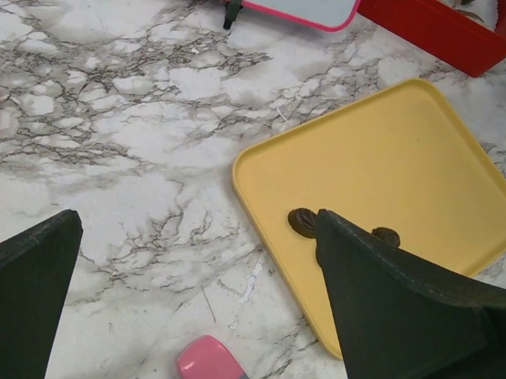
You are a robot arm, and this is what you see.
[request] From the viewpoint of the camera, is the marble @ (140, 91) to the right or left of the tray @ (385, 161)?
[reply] left
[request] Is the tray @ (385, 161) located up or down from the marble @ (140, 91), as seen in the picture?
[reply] down
